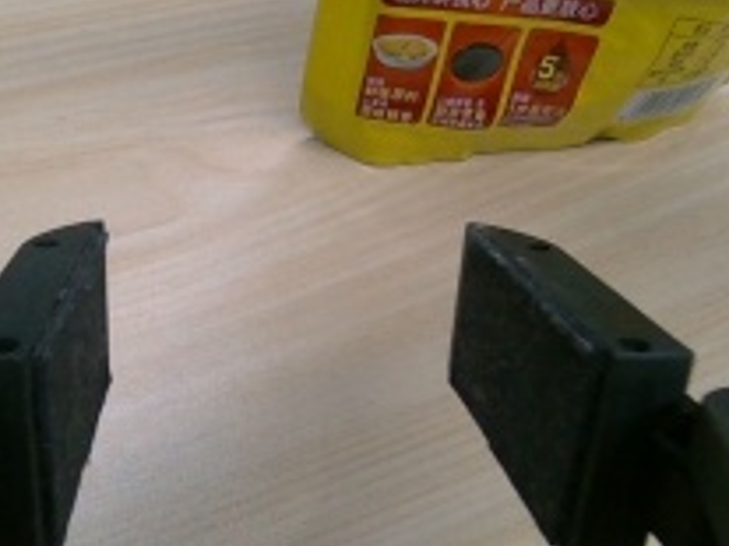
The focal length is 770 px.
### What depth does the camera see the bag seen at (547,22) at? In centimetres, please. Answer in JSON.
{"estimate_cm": 18.6}

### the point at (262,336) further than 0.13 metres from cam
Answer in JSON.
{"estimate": true}

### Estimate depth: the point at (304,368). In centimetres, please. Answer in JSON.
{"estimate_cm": 16.7}

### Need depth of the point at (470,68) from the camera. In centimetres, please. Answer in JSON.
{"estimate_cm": 18.9}

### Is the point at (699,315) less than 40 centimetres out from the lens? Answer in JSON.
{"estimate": true}

